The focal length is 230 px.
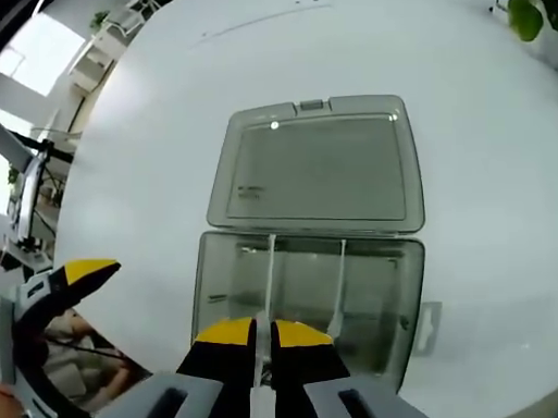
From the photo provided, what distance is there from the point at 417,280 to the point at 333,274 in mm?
68

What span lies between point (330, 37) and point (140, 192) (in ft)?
1.101

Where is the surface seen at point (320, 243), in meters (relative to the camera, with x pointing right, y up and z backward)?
(0.032, -0.026, -0.176)

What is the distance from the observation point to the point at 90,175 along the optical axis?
0.381 metres

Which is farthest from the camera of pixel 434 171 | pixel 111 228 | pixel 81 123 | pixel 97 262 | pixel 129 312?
pixel 81 123

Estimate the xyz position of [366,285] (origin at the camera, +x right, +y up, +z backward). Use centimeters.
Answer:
(6.8, -5.8, -16.2)

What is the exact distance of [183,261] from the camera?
0.748 feet

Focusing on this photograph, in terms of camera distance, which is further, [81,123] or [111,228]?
[81,123]

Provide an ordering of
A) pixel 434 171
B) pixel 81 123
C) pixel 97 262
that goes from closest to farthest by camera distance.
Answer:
pixel 97 262, pixel 434 171, pixel 81 123

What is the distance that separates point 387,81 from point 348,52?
6.5cm

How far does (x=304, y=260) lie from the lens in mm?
184

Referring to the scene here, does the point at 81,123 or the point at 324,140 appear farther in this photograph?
the point at 81,123

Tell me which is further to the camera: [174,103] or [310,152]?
[174,103]

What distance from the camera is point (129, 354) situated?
22.9 cm

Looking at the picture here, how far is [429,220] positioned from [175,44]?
1.892ft

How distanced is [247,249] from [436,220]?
0.165m

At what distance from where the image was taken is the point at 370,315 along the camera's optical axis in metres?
0.154

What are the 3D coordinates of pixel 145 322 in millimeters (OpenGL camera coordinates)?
(-168, -144, -230)

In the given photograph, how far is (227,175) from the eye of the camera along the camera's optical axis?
0.639 feet

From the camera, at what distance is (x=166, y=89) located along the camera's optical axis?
334 millimetres

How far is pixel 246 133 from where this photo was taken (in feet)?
0.672

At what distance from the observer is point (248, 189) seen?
0.616 feet

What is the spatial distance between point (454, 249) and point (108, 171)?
514 millimetres
